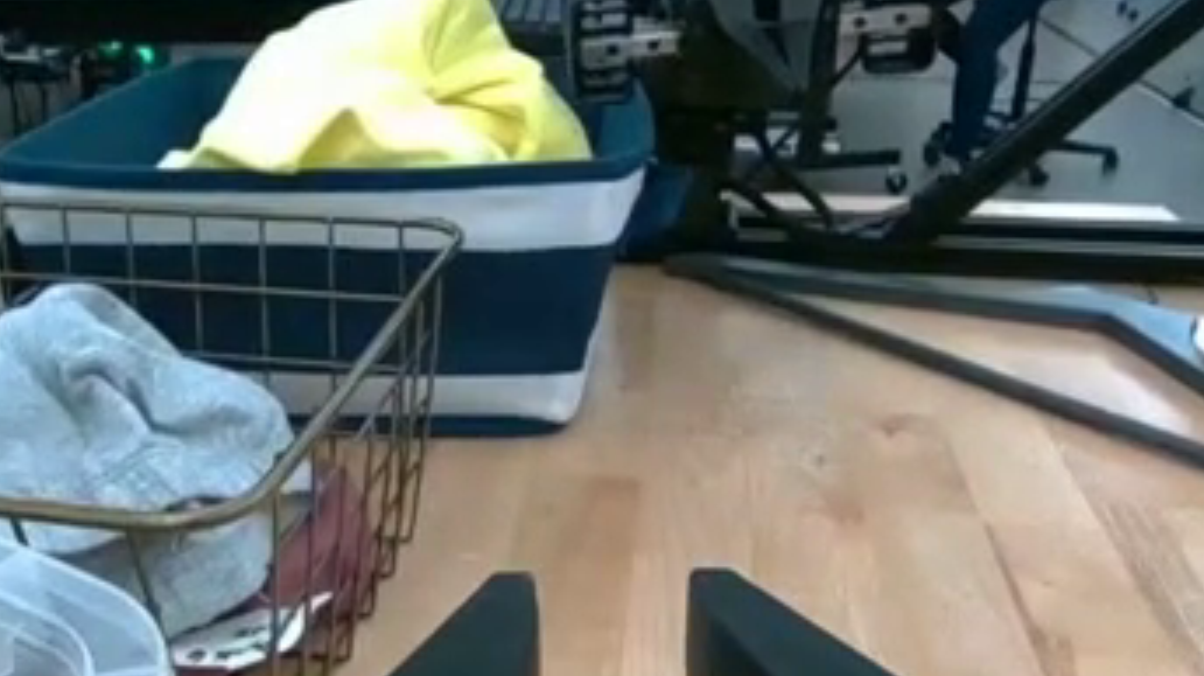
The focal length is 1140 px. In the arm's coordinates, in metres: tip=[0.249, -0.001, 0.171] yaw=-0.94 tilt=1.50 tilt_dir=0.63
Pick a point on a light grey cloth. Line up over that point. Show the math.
Light grey cloth: pixel (82, 418)
Where the gripper would land: below the picture
Error right in the picture: about -0.142 m
Error up in the picture: about 0.233 m
Picture right, in the arm's axes = (cos(yaw), sin(yaw)) = (cos(-0.94), sin(-0.94)) = (0.590, -0.808)
Picture up, in the arm's axes = (-sin(yaw), cos(yaw)) = (0.808, 0.590)
Move = error right * picture right + error up * picture up = -0.142 * (0.590, -0.808) + 0.233 * (0.808, 0.590) = (0.104, 0.252) m
New position = tip + move = (0.249, -0.001) + (0.104, 0.252) = (0.353, 0.251) m
Length of the move = sqrt(0.104^2 + 0.252^2) = 0.273 m
Lined up before moving (within 0.02 m)? 0.273 >= 0.02, so no
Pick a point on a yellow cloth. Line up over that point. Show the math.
Yellow cloth: pixel (393, 85)
Where the gripper would land: below the picture
Error right in the picture: about -0.057 m
Error up in the picture: about 0.429 m
Picture right, in the arm's axes = (cos(yaw), sin(yaw)) = (cos(-0.94), sin(-0.94)) = (0.590, -0.808)
Picture up, in the arm's axes = (-sin(yaw), cos(yaw)) = (0.808, 0.590)
Move = error right * picture right + error up * picture up = -0.057 * (0.590, -0.808) + 0.429 * (0.808, 0.590) = (0.313, 0.299) m
New position = tip + move = (0.249, -0.001) + (0.313, 0.299) = (0.562, 0.298) m
Length of the move = sqrt(0.313^2 + 0.299^2) = 0.433 m
Lined up before moving (within 0.02 m)? 0.433 >= 0.02, so no
